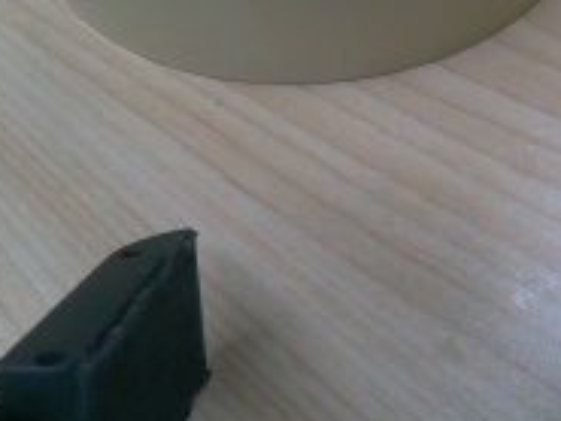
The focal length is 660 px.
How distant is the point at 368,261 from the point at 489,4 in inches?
2.26

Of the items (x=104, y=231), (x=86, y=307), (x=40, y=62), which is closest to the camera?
(x=86, y=307)

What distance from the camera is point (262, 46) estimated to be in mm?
125

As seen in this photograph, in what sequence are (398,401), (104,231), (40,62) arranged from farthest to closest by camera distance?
(40,62), (104,231), (398,401)

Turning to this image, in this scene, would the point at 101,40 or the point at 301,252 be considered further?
the point at 101,40

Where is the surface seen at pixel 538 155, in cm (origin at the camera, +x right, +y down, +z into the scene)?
(4.8, -1.0, 11.8)

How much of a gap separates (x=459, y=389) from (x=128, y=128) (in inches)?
3.12

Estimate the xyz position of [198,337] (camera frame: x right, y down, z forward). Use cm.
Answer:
(-1.2, 1.9, 10.0)

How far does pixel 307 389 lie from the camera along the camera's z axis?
10.3cm

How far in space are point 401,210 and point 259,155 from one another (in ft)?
0.10

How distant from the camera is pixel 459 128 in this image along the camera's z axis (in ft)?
0.41

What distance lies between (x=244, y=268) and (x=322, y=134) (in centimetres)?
3.1

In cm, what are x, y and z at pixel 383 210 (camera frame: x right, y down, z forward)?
(1.9, 0.0, 11.7)

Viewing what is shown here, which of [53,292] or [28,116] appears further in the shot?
[28,116]

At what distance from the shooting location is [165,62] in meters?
0.14

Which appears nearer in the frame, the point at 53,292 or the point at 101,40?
the point at 53,292

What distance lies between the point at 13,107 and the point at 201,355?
6.9 centimetres

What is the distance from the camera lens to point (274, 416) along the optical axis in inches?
4.00

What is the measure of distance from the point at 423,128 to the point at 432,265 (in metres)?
0.03

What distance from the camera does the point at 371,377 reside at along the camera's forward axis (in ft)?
0.34

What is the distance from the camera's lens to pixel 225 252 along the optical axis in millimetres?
117

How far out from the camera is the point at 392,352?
104 millimetres

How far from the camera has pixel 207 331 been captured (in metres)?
0.11
